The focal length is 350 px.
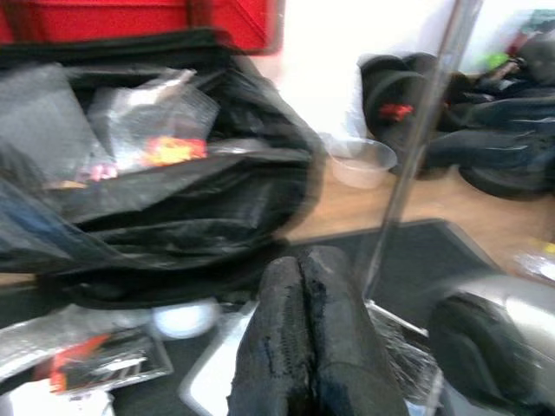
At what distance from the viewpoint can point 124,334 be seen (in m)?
0.52

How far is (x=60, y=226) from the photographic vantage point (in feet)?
1.24

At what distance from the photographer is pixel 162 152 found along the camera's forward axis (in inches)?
23.22

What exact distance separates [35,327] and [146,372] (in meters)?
0.20

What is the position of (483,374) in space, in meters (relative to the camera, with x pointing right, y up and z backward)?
(0.162, -0.137, -0.283)

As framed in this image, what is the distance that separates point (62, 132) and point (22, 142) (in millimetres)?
72

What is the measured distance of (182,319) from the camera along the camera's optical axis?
500mm

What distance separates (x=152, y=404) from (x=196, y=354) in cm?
8.4

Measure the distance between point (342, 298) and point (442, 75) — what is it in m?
0.34

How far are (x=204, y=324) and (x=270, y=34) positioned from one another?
0.81m

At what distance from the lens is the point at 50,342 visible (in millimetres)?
509

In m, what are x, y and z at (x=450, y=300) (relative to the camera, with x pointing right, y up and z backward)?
(0.147, -0.083, -0.308)

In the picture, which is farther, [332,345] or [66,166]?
[66,166]

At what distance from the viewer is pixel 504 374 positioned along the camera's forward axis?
269mm

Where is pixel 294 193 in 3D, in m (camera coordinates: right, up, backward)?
(0.017, 0.018, -0.517)

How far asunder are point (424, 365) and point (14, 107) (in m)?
0.65

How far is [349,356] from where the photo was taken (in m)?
0.06

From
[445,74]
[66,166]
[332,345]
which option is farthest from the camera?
[66,166]

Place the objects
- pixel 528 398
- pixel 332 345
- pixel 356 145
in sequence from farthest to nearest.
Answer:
pixel 356 145 > pixel 528 398 > pixel 332 345

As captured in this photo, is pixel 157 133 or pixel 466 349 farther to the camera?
pixel 157 133

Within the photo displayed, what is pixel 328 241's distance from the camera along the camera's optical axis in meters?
0.76

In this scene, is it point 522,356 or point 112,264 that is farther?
point 112,264

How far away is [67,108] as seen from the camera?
0.55 metres
